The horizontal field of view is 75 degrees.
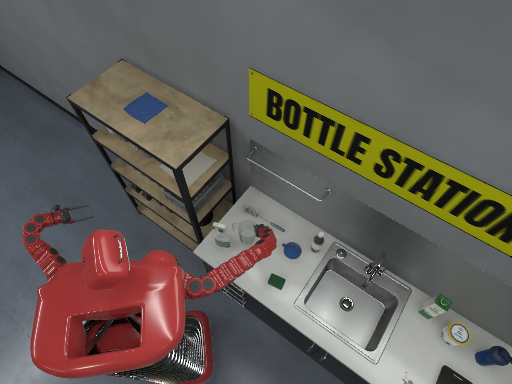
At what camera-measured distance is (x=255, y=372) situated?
2588 millimetres

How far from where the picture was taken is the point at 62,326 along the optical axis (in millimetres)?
1192

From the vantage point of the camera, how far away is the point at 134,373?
1.474 metres

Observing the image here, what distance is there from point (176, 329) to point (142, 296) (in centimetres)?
17.9

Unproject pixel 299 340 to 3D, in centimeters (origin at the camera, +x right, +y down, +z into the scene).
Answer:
(29.9, 102.0, 230.1)

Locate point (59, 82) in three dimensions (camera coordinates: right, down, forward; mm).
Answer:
(-1971, -1099, 3361)

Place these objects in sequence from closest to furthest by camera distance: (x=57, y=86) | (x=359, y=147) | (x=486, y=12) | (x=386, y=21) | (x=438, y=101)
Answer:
(x=486, y=12), (x=386, y=21), (x=438, y=101), (x=359, y=147), (x=57, y=86)

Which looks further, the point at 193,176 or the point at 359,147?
the point at 193,176

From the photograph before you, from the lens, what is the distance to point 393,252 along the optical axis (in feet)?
6.248

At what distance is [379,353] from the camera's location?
6.022 feet

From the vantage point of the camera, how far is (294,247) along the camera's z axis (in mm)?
2078

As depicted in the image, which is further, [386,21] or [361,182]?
[361,182]

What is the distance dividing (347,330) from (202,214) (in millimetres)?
1220

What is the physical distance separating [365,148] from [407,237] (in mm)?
591

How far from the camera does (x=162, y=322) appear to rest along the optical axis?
1203 mm

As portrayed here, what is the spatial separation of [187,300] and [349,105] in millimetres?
2206

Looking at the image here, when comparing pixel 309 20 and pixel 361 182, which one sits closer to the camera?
pixel 309 20

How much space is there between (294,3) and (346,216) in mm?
1171

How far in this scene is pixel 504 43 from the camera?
0.886m

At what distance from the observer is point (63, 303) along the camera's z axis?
1233 millimetres

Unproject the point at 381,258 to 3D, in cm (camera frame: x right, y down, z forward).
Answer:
(65.5, 34.7, 174.9)

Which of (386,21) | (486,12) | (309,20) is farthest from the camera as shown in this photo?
(309,20)

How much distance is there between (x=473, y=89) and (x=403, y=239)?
0.939 meters
